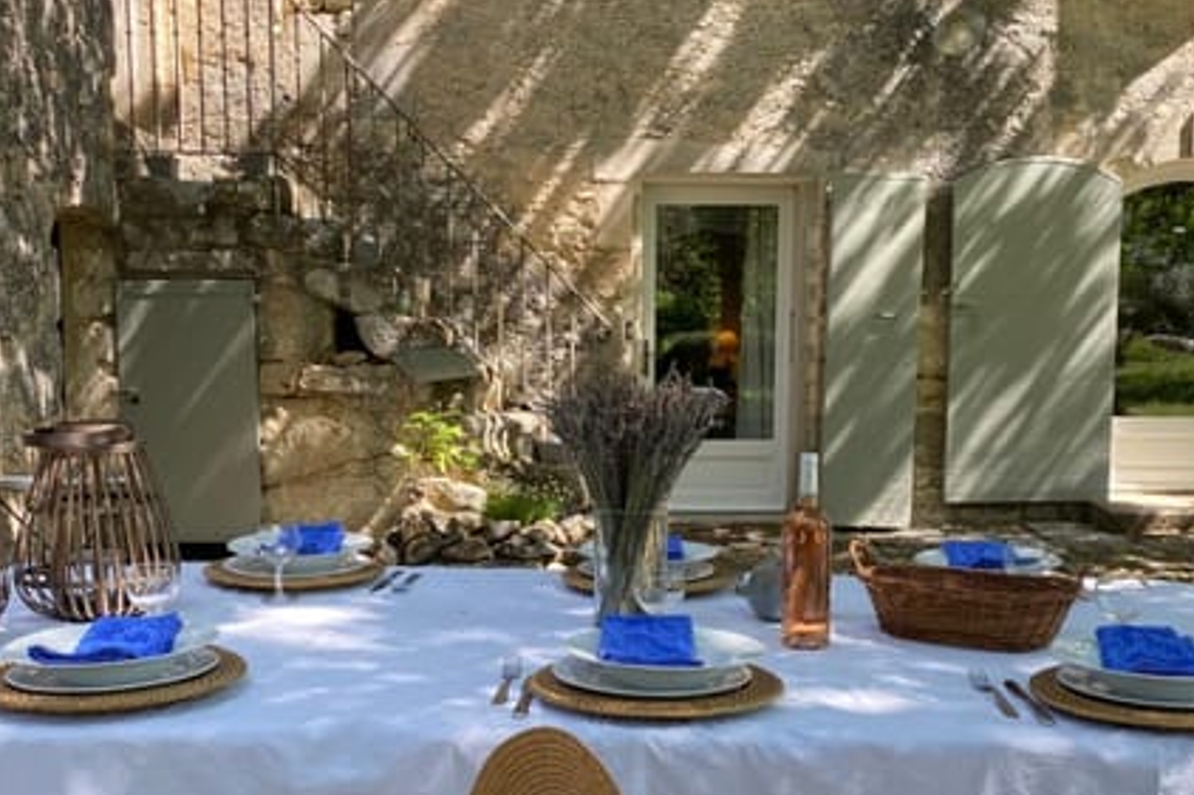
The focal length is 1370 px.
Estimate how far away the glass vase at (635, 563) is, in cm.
217.8
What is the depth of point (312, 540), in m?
2.799
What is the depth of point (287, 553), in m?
2.707
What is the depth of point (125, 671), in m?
1.899
